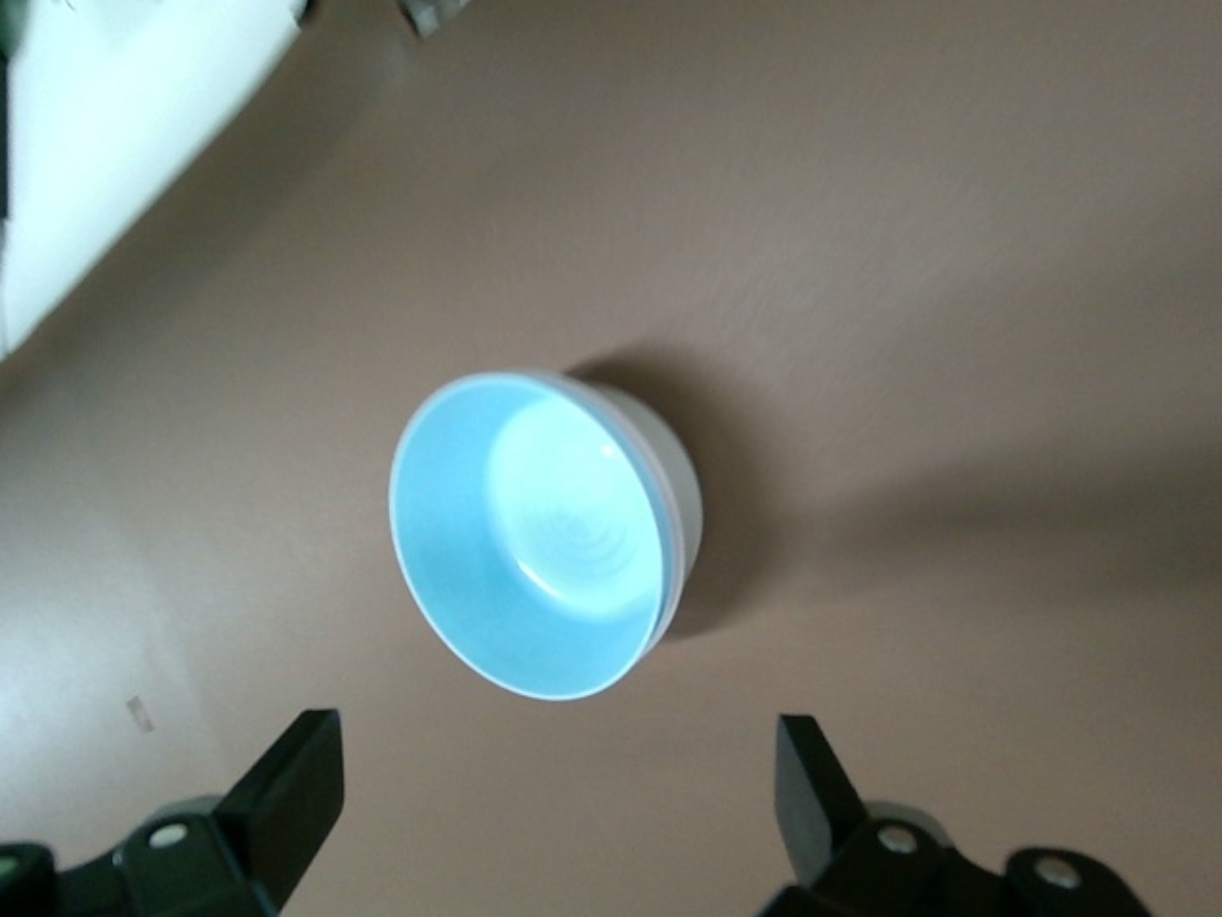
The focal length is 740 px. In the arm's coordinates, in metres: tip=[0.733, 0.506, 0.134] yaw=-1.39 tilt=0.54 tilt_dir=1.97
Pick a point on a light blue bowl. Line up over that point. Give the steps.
Light blue bowl: at (545, 524)
Where the gripper would land: (765, 547)
Error right in the picture ≈ -0.089 m
Error up in the picture ≈ 0.001 m
Picture right, in the arm's axes = (cos(yaw), sin(yaw)) = (cos(-1.39), sin(-1.39)) = (0.180, -0.984)
Picture up, in the arm's axes = (-sin(yaw), cos(yaw)) = (0.984, 0.180)
Move = error right * picture right + error up * picture up = -0.089 * (0.180, -0.984) + 0.001 * (0.984, 0.180) = (-0.015, 0.088) m
Target = tip + move = (0.733, 0.506) + (-0.015, 0.088) = (0.718, 0.594) m
Distance to move = sqrt((-0.015)^2 + 0.088^2) = 0.089 m
Lined up to begin with (within 0.02 m)? 0.089 >= 0.02, so no
